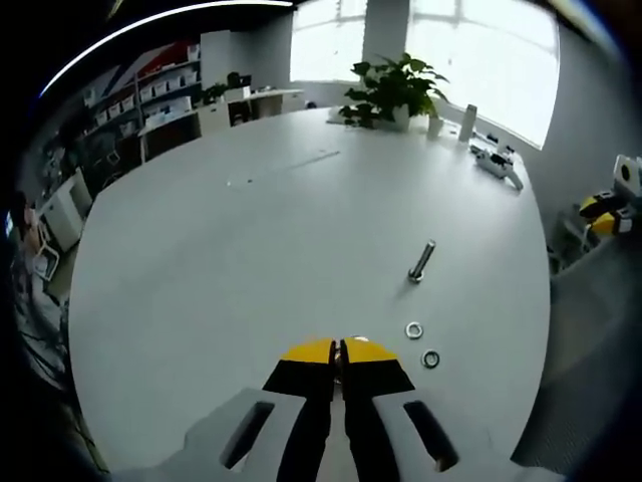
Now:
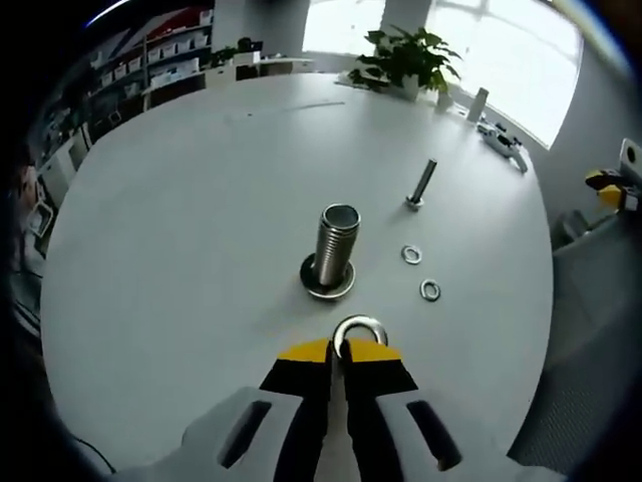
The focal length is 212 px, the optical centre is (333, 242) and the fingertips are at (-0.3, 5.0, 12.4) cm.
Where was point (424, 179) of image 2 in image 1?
[424, 257]
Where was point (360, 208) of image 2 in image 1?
[366, 282]
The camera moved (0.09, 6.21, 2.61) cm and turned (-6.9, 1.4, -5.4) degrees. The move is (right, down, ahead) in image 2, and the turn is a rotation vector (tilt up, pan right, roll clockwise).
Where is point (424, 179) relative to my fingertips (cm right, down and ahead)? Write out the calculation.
Same point in image 1: (424, 257)
Lens distortion: too large to triangulate
Depth by eye ≈ 19.0 cm
Right of the camera ≈ 9.1 cm
Down from the camera ≈ -6.3 cm
Offset = (right, down, depth) - fingertips = (9.1, -6.3, 19.0) - (-0.3, 5.0, 12.4) = (9.4, -11.3, 6.6) cm
Would closing now pinch that exact spot? no
